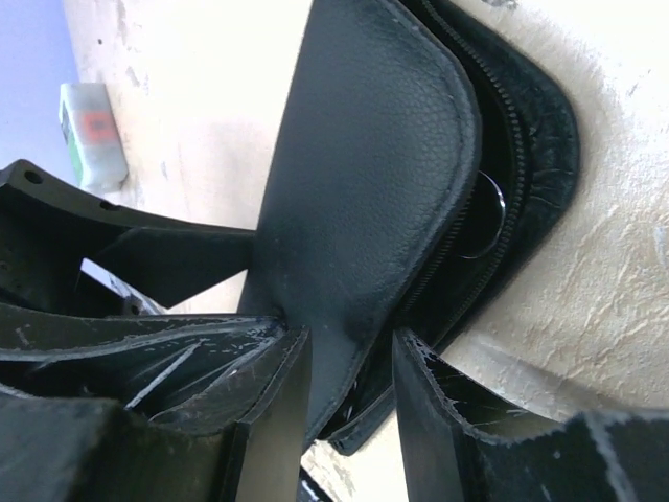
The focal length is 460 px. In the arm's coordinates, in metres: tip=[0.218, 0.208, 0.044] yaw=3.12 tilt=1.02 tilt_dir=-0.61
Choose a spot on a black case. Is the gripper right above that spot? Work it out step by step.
Black case: pixel (425, 166)
Spot straight below the gripper: (370, 330)
Gap right in the image ≈ 0.019 m
Gap up in the image ≈ 0.055 m
Image right, in the arm's axes = (cos(yaw), sin(yaw)) = (cos(3.12), sin(3.12)) = (-1.000, 0.022)
Image up, in the arm's axes = (-sin(yaw), cos(yaw)) = (-0.022, -1.000)
Move = gap right * image right + gap up * image up = 0.019 * (-1.000, 0.022) + 0.055 * (-0.022, -1.000) = (-0.020, -0.055) m
Target = tip + move = (0.218, 0.208) + (-0.020, -0.055) = (0.198, 0.153) m
Length of the move = sqrt((-0.020)^2 + (-0.055)^2) = 0.059 m
Lined up (within 0.02 m)? 0.059 >= 0.02, so no
